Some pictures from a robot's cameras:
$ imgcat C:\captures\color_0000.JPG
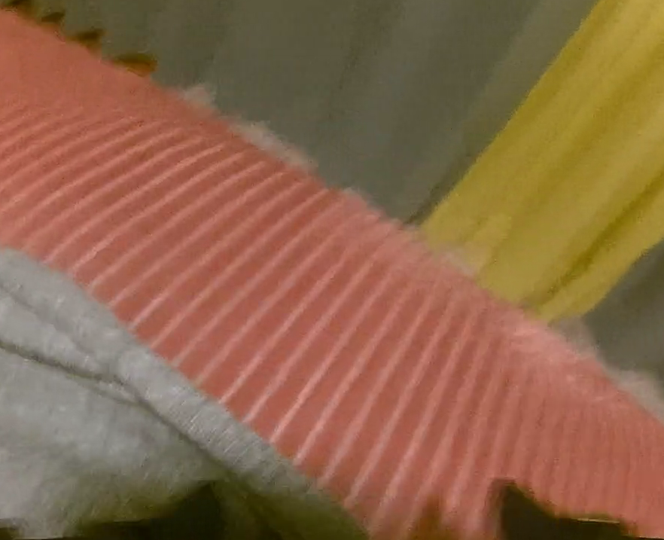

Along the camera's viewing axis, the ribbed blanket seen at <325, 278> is 10 in out.
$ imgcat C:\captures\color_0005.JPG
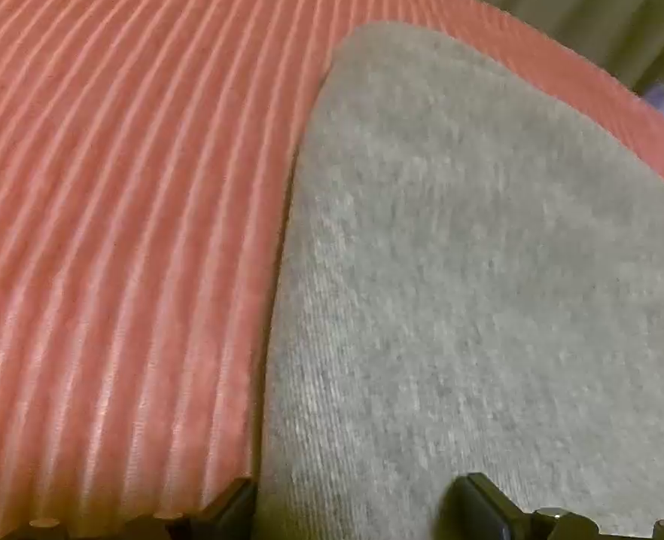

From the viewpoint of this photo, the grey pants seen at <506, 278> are 8 in away.
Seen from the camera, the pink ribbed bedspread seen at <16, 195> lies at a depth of 6 in.
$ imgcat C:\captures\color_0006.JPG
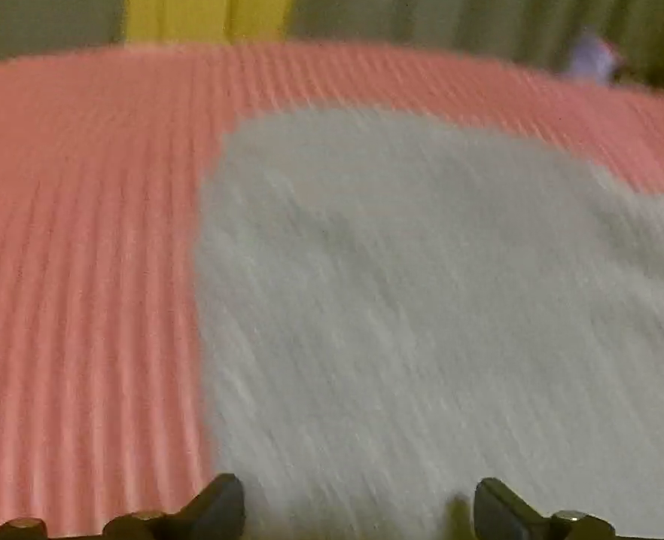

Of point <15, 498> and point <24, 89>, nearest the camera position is point <15, 498>.
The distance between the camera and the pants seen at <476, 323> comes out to 9 in.
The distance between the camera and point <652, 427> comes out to 8 in.
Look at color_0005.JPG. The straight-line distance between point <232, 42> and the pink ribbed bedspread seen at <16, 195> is 6 in.
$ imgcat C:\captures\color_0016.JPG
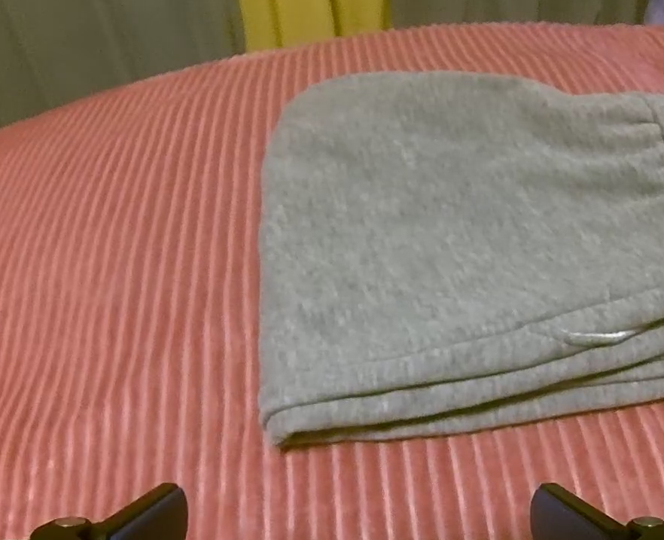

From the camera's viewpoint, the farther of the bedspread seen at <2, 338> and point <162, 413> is the bedspread seen at <2, 338>.
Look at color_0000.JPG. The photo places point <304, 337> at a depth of 9 in.
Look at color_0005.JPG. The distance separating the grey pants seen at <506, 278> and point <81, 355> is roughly 6 in.
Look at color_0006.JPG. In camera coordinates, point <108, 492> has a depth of 7 in.
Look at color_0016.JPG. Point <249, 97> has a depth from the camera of 20 in.
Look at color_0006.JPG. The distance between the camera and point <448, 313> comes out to 9 in.
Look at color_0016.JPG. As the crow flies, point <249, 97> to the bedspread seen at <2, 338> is 12 in.
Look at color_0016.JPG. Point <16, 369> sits 13 in from the camera.
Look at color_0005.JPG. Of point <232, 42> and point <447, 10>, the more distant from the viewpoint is point <447, 10>.
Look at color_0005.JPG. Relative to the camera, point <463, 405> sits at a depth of 6 in.
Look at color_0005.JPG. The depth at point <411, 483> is 5 in.
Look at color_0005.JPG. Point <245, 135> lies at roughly 9 in from the camera.
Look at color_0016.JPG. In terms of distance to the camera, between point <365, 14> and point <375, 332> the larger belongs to point <365, 14>.
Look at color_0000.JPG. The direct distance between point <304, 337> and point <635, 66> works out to 30 in.
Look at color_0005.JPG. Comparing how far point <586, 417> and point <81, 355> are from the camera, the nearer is point <81, 355>.
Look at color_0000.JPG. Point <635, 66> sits 28 in from the camera.
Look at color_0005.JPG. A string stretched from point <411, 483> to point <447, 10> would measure 18 in.
